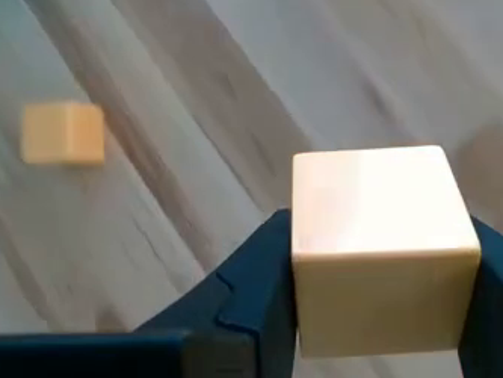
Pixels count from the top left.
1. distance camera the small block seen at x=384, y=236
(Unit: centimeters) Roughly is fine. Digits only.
8
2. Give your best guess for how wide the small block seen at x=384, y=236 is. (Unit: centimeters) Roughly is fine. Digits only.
3
